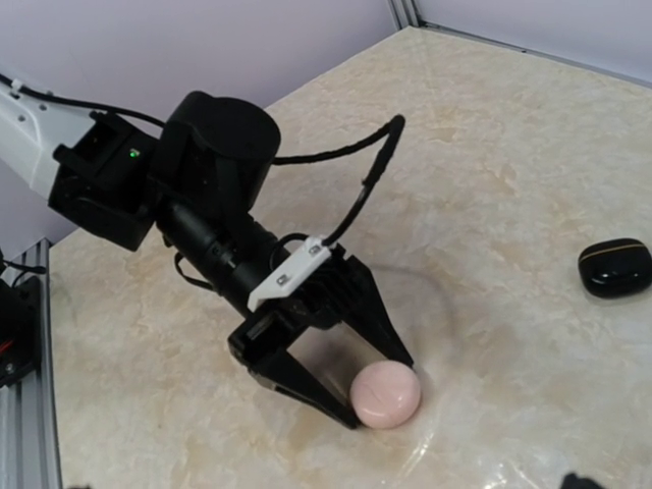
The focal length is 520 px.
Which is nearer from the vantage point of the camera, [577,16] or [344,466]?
[344,466]

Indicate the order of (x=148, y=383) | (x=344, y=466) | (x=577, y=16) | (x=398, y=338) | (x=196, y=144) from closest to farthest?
(x=196, y=144), (x=344, y=466), (x=398, y=338), (x=148, y=383), (x=577, y=16)

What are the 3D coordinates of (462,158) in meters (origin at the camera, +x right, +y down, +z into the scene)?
(0.147, -0.090, 0.527)

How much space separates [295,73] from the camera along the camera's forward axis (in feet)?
2.87

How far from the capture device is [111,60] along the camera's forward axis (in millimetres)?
726

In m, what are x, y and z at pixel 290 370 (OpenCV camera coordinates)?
(-0.019, 0.080, 0.327)

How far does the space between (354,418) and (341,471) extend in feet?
0.12

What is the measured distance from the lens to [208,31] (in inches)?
30.39

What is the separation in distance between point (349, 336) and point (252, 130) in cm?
18.4

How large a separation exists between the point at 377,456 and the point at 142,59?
0.67 meters

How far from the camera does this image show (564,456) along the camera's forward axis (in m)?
0.28

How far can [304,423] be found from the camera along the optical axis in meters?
0.37

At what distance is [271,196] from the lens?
61.4cm

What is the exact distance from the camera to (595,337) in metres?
0.33

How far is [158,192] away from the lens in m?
0.35

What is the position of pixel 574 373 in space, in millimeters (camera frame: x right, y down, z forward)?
(166, 84, 317)

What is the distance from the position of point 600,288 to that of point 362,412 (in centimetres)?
18.7

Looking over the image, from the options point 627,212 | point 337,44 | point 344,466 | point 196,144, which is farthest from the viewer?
point 337,44

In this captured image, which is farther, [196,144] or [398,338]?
[398,338]

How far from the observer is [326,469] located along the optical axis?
0.34 meters

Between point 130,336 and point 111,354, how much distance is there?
27mm

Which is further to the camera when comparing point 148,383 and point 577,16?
point 577,16

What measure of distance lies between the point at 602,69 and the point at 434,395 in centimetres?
46.6
